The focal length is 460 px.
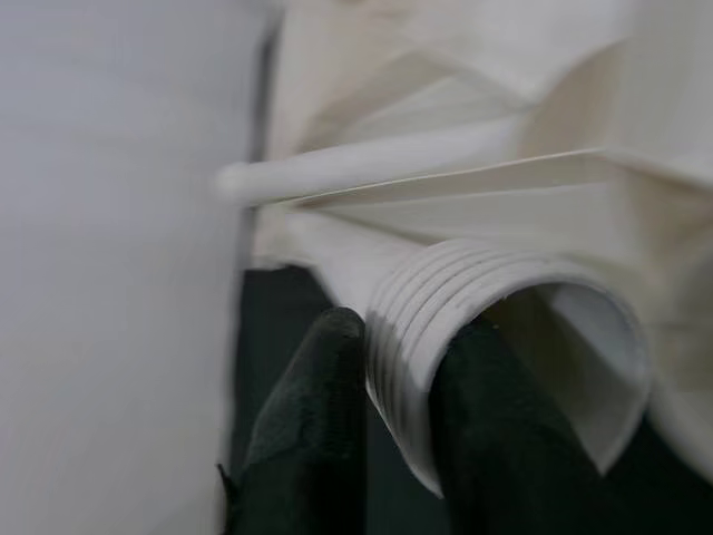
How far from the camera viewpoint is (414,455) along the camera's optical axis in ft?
0.245

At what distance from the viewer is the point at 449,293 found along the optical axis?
0.247 feet

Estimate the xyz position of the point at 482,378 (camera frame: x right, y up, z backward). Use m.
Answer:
(0.017, -0.015, -0.063)

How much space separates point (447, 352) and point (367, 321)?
0.086 feet

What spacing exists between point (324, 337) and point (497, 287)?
29 millimetres

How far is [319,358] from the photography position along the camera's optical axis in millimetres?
69

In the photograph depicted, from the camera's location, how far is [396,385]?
0.077 meters

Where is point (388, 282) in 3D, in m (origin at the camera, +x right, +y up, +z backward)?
(0.006, -0.003, -0.096)

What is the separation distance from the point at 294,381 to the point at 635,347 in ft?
0.200

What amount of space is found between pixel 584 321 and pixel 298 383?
5.7 cm

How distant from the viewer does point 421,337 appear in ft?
0.242

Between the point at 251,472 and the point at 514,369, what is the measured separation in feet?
0.125

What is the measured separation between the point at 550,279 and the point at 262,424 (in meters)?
0.051

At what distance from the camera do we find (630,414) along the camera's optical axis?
8.3 cm

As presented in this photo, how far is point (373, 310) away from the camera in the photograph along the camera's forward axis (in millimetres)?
93

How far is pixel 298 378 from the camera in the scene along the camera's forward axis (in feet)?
0.222

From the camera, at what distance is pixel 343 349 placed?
0.070 metres

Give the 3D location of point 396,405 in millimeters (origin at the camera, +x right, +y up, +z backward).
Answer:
(6, -24, -77)
